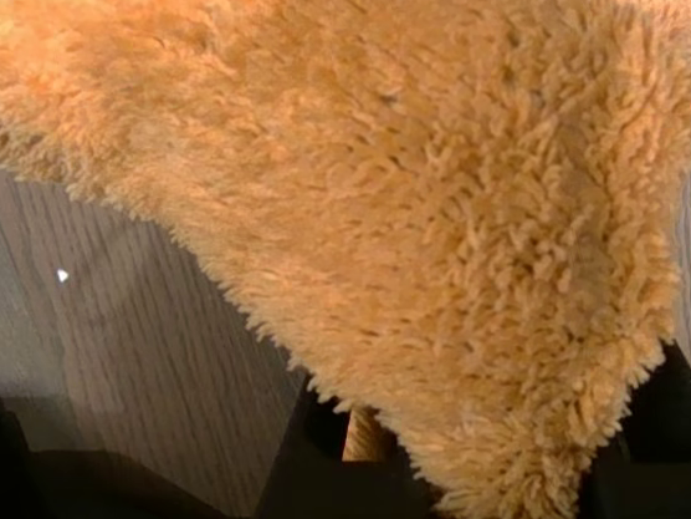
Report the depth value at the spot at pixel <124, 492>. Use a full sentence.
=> Looking through the camera, the spot at pixel <124, 492> is about 557 mm away.
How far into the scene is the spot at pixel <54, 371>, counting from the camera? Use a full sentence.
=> Measured from the camera, the spot at pixel <54, 371> is 515 mm away.
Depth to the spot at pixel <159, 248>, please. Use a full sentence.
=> The camera depth at the spot at pixel <159, 248> is 471 mm.
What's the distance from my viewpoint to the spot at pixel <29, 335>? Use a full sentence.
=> The z-distance from the camera to the spot at pixel <29, 335> is 504 mm.
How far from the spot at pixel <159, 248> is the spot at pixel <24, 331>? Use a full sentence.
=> The segment joining the spot at pixel <24, 331> and the spot at pixel <159, 248> has a length of 106 mm.
